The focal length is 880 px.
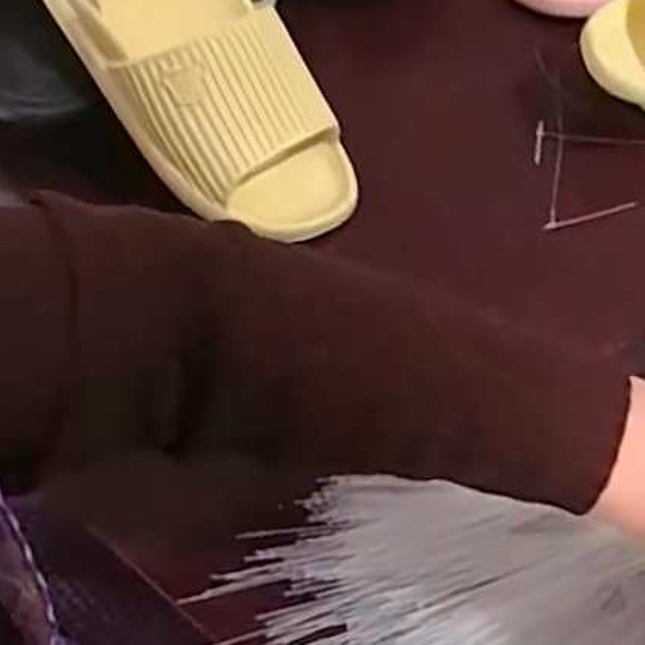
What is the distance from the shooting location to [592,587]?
39.8cm

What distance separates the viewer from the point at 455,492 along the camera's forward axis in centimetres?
43.8

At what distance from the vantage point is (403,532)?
16.91 inches

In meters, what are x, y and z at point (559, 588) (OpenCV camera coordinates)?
(0.110, 0.123, 0.399)

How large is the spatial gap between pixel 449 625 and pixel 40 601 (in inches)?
7.53

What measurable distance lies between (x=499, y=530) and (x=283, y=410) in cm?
13.9

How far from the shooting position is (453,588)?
0.409m

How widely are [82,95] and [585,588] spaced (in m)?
0.386

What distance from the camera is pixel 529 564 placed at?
16.11 inches

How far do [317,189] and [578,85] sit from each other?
7.77 inches

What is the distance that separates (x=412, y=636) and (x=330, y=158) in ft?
0.939

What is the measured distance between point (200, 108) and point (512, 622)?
1.057ft

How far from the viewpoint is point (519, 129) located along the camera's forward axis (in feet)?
2.247

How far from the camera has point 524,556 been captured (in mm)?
412

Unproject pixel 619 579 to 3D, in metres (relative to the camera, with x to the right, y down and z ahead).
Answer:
(0.139, 0.120, 0.398)

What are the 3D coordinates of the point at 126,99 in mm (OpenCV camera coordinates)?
(-108, -126, 516)

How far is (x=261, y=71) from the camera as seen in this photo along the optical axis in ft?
1.660

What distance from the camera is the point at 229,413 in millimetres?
356
